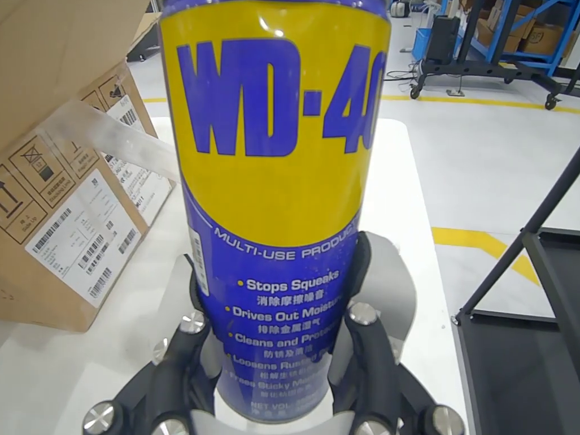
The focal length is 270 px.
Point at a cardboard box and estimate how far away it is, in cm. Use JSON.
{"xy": [544, 37], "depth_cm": 191.8}
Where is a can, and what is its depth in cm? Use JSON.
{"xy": [273, 60], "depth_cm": 5.4}
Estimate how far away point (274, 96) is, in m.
0.057
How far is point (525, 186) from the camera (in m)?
1.238
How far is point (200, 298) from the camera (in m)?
0.101
